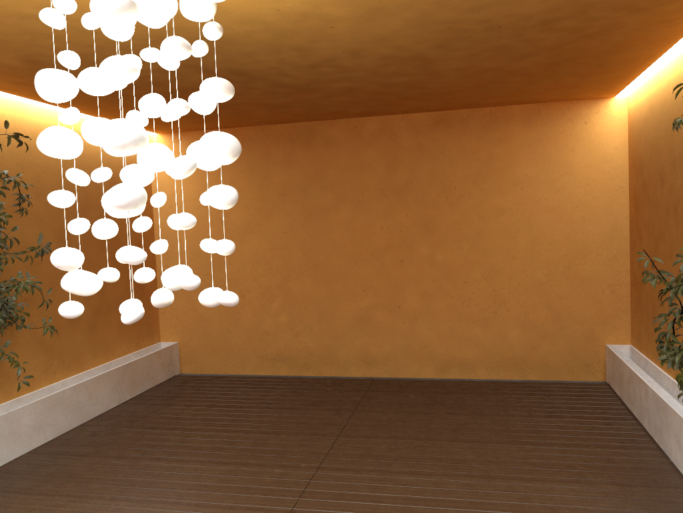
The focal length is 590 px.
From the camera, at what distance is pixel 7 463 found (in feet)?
15.3

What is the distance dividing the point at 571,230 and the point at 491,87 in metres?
1.88

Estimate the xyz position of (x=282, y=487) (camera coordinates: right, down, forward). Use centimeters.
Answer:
(-40, 158, 404)

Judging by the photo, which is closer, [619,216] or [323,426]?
[323,426]

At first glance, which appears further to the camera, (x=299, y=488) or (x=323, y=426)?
(x=323, y=426)

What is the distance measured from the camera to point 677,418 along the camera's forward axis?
4.09 meters

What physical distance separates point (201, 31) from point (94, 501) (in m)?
3.13

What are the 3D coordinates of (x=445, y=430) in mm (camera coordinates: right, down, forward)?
(887, 1476, 5025)

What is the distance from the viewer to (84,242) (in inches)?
240

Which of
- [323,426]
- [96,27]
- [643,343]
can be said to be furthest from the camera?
[643,343]

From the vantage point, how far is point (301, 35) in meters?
3.77

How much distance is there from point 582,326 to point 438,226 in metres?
1.88

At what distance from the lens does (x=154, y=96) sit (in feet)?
7.79

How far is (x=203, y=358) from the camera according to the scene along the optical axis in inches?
290

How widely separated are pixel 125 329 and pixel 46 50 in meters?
3.65

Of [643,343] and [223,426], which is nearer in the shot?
[223,426]

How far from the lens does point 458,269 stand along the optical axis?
261 inches

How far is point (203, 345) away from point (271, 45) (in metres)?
4.43

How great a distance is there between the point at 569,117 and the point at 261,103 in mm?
3235

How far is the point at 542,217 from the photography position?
6.39m

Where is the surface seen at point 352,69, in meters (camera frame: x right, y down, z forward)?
(0.09, -1.47, 4.64)

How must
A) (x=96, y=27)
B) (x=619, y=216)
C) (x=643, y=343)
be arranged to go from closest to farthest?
1. (x=96, y=27)
2. (x=643, y=343)
3. (x=619, y=216)

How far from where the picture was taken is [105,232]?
230 centimetres
